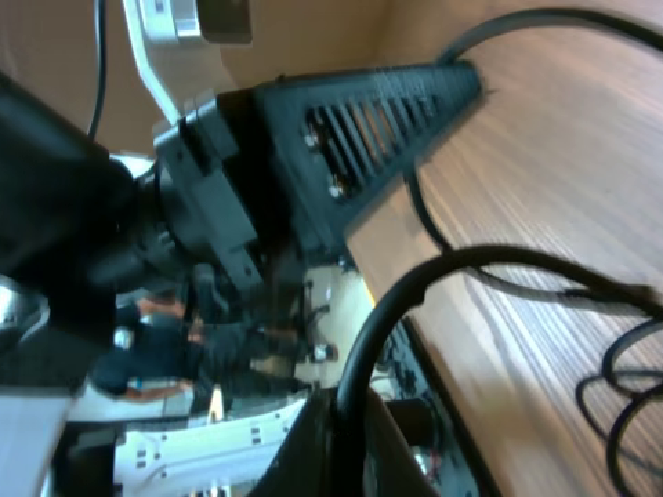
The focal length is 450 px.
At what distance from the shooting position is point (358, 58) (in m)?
0.77

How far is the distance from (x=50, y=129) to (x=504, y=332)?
0.42 metres

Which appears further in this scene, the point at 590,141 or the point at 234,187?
the point at 590,141

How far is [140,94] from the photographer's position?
0.72 meters

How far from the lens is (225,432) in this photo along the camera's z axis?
433mm

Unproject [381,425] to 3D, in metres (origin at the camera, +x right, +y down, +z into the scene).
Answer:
(0.008, 0.030, 0.074)

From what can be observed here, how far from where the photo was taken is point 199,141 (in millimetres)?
149

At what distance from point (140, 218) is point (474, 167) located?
415 mm

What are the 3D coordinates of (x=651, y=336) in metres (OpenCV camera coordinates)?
(0.239, 0.065, 0.323)

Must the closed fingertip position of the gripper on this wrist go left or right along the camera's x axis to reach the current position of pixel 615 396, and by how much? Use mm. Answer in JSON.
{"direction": "right", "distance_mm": 222}

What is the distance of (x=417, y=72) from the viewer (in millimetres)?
154

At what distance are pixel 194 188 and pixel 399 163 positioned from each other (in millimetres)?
74

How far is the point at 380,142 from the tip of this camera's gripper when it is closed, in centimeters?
10.2

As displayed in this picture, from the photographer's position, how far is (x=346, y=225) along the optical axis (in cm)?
17.1

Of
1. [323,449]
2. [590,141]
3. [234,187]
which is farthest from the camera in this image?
[590,141]

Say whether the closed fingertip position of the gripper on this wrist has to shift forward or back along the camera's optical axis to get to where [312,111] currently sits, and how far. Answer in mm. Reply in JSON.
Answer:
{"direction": "forward", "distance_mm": 65}

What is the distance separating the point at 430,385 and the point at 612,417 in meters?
0.21

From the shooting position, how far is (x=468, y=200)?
1.711ft

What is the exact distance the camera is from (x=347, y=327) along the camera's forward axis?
2.59 meters

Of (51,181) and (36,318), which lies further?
(36,318)

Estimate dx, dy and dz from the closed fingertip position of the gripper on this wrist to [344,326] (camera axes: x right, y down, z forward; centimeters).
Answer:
(7.6, 41.9, 251.3)

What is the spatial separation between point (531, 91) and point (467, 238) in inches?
6.72

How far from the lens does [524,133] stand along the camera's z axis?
0.45m

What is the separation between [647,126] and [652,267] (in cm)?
11.0

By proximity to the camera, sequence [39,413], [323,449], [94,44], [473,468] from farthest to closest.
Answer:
[94,44] → [473,468] → [39,413] → [323,449]

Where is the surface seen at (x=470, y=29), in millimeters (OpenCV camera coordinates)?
(170, -267, 537)

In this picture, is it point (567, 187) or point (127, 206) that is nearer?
point (127, 206)
